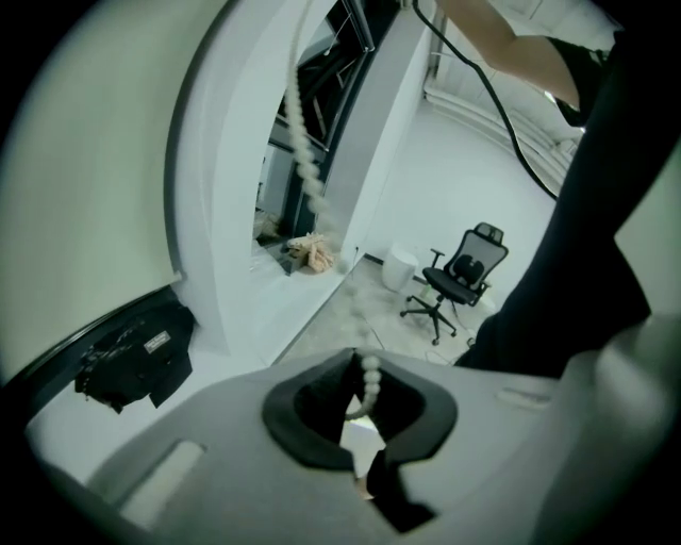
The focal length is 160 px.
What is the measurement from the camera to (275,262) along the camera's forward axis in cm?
68.0

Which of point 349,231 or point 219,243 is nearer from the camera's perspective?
point 219,243

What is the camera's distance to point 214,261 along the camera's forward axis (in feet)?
0.740

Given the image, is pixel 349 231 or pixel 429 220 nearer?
pixel 349 231

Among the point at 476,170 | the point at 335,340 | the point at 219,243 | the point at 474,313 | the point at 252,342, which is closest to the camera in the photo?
the point at 219,243

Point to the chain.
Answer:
(369,376)

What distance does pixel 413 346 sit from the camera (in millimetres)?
1205

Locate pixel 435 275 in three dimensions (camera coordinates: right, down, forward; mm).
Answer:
(896, 52, 1479)

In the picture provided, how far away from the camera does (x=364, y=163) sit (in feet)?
2.624

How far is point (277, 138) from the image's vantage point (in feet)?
1.689

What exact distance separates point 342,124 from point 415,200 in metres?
1.659

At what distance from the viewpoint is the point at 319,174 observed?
0.874 meters

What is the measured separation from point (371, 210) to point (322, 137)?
818mm

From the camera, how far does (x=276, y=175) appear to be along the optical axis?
37.08 inches

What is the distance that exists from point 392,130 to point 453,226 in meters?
1.729

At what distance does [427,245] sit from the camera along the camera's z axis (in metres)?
2.226

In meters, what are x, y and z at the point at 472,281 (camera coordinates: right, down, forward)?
(1.338, 0.123, 1.431)

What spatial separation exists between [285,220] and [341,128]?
68.5cm
